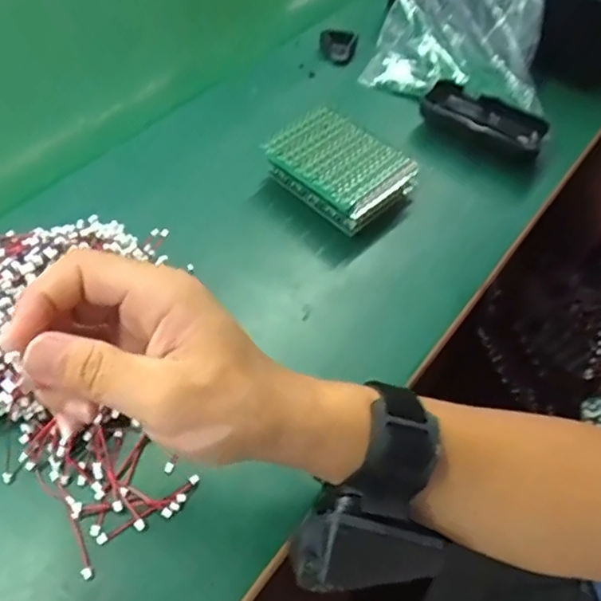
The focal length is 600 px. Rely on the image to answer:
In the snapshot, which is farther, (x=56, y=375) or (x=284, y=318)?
(x=284, y=318)

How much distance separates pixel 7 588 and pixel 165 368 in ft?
0.517

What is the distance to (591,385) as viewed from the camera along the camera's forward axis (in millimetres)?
784

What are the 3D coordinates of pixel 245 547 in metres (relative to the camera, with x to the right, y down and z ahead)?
(-0.029, 0.131, 0.318)

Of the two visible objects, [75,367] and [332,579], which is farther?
[332,579]

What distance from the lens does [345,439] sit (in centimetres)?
25.9

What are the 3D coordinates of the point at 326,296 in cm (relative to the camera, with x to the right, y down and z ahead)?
(1.8, -0.3, 41.7)

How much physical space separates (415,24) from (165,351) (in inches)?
19.03

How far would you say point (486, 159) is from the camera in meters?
0.507

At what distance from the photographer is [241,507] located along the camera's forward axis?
32.2 cm

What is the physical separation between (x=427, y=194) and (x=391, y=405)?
269mm

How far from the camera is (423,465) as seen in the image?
0.266 meters

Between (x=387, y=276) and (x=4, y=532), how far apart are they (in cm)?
28.9

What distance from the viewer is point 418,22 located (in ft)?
1.909

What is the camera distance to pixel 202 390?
8.94 inches

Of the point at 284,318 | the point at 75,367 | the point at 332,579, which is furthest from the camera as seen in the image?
the point at 284,318

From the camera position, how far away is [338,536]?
247 millimetres

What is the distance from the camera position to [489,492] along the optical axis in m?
0.296

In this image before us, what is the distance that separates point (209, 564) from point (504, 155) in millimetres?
394

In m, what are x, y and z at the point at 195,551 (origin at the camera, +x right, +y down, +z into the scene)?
(-0.055, 0.131, 0.313)

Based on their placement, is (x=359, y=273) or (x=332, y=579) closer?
(x=332, y=579)

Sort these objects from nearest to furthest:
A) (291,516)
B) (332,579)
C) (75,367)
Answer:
(75,367)
(332,579)
(291,516)

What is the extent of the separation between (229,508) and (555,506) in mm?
169
